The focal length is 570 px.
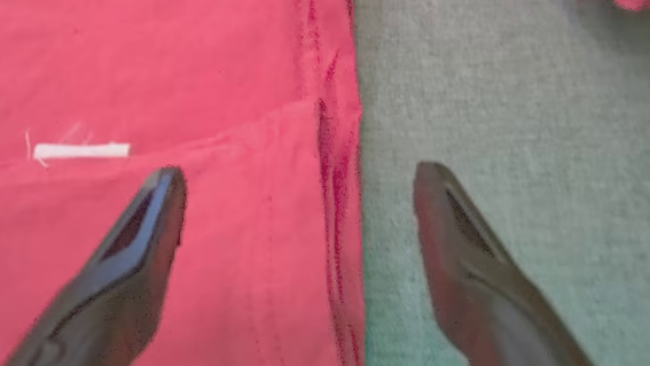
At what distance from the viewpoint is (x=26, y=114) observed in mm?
166

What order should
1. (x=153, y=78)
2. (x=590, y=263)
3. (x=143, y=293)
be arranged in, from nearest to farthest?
(x=143, y=293), (x=590, y=263), (x=153, y=78)

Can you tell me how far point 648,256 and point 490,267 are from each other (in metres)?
0.072

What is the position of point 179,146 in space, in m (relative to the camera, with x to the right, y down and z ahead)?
(-0.040, -0.010, 0.152)

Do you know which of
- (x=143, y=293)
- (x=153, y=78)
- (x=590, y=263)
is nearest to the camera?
(x=143, y=293)

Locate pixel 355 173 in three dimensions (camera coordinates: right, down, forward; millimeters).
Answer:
(8, -2, 143)

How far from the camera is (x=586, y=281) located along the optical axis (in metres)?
0.133

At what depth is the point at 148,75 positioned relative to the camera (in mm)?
167

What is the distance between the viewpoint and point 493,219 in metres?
0.140

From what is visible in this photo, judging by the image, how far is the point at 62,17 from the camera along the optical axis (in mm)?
181

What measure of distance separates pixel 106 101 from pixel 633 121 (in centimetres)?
14.5

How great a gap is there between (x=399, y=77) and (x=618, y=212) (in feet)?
0.210

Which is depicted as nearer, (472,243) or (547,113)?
(472,243)

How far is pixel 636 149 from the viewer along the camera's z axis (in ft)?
0.471

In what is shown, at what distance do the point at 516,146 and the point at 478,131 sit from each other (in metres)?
0.010

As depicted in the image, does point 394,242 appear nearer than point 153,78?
Yes

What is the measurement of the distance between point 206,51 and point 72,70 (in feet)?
0.143

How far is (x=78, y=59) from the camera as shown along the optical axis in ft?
0.566

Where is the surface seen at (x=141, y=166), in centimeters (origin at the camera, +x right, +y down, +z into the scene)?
(-4.8, -0.4, 14.5)

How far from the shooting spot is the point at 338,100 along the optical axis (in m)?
0.152

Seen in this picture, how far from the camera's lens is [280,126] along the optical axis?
0.140m

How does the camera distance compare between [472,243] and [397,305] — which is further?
[397,305]
